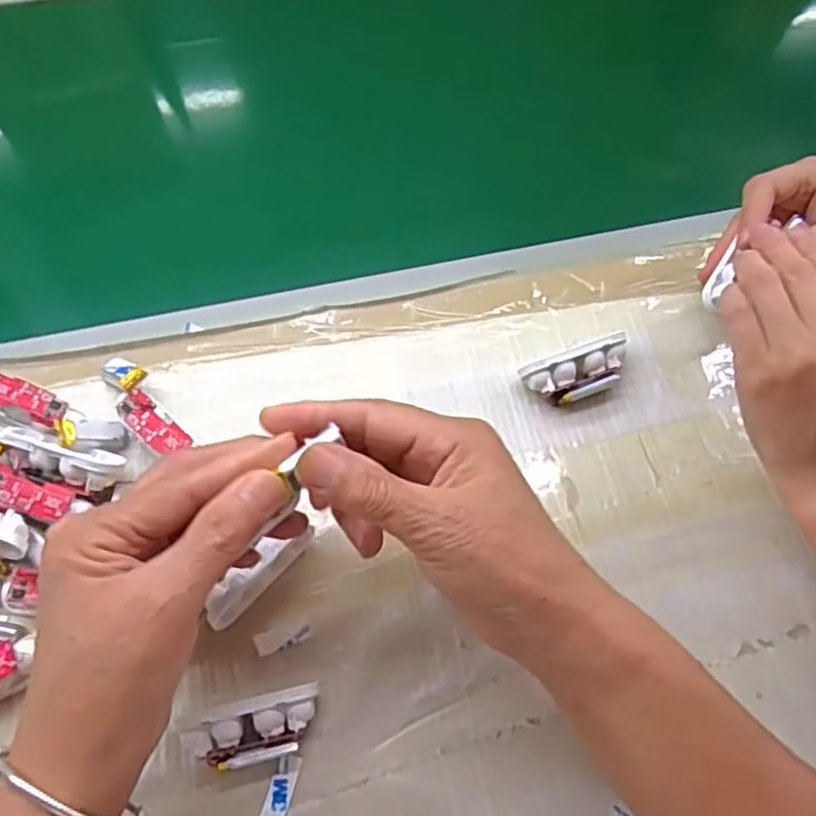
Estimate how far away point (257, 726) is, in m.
0.302
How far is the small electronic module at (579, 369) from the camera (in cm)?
39.3
